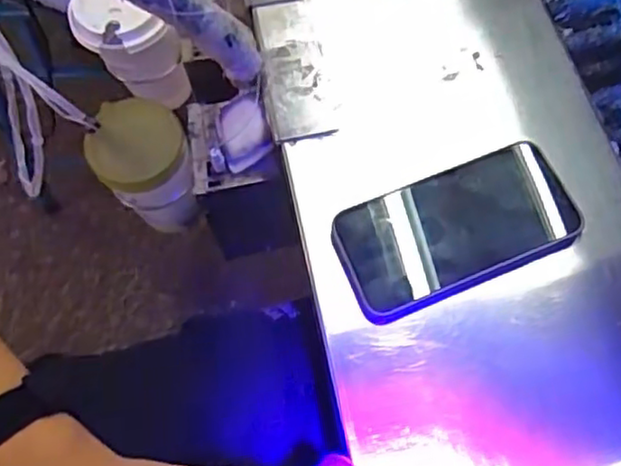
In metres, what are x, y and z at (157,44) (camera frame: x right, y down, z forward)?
(-0.136, -0.170, 0.587)

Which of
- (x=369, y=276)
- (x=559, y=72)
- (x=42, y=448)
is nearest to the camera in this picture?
(x=42, y=448)

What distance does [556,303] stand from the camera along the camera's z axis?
2.082 ft

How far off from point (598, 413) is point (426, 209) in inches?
13.99

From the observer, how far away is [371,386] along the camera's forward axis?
2.356 ft

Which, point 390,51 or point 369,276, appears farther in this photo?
point 390,51

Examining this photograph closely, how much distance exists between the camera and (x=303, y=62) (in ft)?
1.707

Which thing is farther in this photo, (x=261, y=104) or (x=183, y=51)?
(x=183, y=51)

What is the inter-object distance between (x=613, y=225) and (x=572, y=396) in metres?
0.272

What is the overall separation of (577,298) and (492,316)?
0.085 m

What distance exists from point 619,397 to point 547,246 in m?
0.293

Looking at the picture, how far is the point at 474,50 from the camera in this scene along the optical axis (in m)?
0.520

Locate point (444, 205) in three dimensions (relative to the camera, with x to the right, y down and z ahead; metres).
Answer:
(0.094, -0.020, 0.455)

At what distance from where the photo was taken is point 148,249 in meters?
1.300

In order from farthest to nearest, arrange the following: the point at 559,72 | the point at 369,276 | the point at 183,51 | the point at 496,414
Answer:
the point at 496,414 → the point at 183,51 → the point at 559,72 → the point at 369,276

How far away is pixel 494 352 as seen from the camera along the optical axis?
2.224ft

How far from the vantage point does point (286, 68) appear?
51.8 cm

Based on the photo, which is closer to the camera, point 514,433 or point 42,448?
point 42,448

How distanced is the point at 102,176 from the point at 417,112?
0.255m

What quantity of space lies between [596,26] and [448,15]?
0.155 metres

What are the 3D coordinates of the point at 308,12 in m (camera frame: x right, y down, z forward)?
(-0.001, -0.188, 0.544)

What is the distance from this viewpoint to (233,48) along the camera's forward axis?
0.485 m

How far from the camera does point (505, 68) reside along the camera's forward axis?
0.509 m
